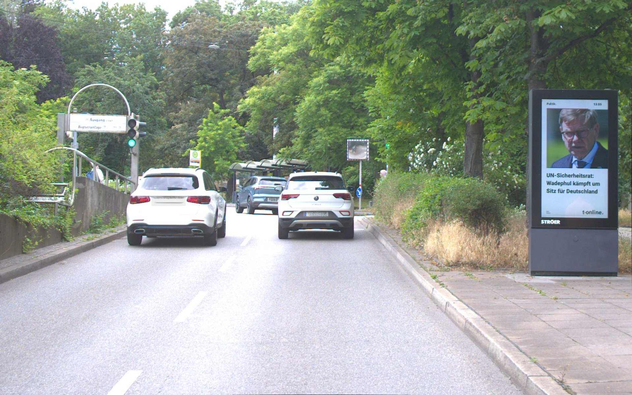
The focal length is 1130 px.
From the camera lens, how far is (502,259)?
16.8m

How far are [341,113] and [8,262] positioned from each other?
38.3 m

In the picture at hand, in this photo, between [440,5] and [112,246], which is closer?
[440,5]

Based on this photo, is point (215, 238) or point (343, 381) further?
point (215, 238)

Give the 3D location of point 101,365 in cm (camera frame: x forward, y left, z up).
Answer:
(928, 175, -141)

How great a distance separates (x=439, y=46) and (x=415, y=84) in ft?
29.5

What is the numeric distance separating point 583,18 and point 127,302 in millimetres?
7217

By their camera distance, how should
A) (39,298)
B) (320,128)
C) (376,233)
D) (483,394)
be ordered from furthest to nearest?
(320,128) > (376,233) > (39,298) > (483,394)

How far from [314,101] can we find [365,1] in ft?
121

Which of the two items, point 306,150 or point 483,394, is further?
point 306,150

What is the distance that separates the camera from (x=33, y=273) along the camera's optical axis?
16.8 meters

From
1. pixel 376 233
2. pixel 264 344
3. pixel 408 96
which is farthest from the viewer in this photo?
pixel 408 96

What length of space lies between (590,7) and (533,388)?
30.4ft

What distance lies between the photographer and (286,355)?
976cm

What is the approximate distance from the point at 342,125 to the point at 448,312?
43.7 metres

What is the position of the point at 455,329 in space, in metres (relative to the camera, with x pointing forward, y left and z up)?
(11.56, -1.45, -1.38)

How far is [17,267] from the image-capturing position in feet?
55.0

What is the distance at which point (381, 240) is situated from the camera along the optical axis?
25.8 metres

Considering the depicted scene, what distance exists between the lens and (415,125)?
3411 cm

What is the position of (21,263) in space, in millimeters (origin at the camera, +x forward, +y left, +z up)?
(17241, 4475, -1069)

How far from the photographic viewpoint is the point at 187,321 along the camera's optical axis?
12.1 metres

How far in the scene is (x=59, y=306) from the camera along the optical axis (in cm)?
1333

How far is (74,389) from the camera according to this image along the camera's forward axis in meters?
8.15
